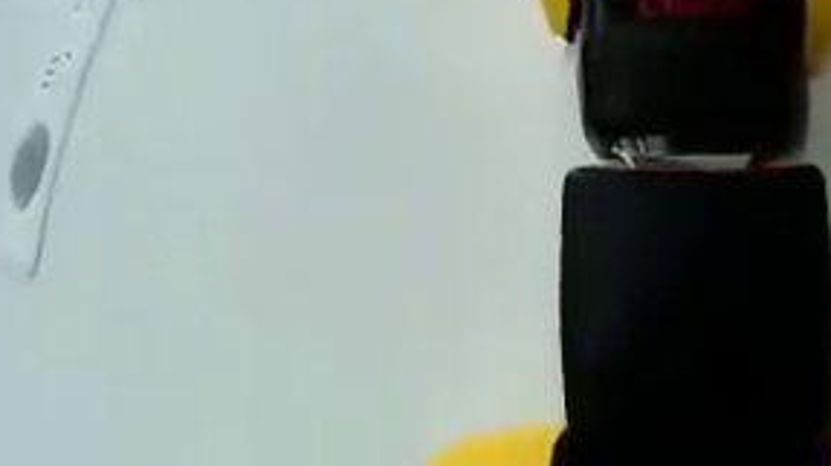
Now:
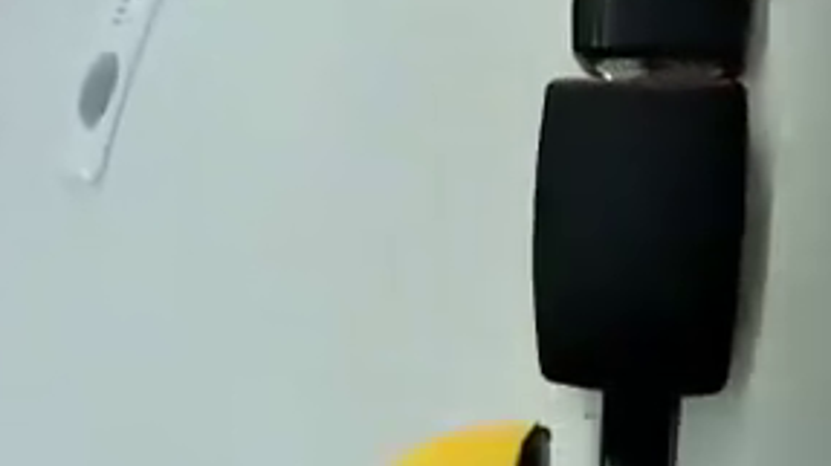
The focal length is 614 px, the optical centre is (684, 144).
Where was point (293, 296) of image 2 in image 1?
[260, 428]
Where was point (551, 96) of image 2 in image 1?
[573, 184]
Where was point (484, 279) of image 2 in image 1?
[490, 409]
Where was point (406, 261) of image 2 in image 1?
[391, 389]
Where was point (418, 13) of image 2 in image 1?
[379, 79]
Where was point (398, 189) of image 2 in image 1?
[371, 301]
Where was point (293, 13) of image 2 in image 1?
[233, 80]
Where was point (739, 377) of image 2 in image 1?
out of view
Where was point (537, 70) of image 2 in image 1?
[531, 149]
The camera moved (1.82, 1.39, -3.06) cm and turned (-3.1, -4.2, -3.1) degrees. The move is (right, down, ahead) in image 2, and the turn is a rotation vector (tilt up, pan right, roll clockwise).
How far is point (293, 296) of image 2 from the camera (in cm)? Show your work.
Same point in image 1: (260, 428)
Lens distortion: too large to triangulate
Estimated depth ≈ 16.5 cm
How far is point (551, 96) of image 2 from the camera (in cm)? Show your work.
Same point in image 1: (573, 184)
Lens distortion: small
Without the rotation = (573, 184) rotated by (3.1, 4.2, 3.1) degrees = (618, 146)
Disparity in x = 618 - 551 = 67 px
Pixels from centre = 618 - 684 = -66 px
Depth = (focal length · move right - pixels from centre · move ahead) / disparity = (614 · 1.82 - (-66) · (-3.06)) / 67 = (1117.48 - 201.96) / 67 = 915.52 / 67 = 13.7 cm
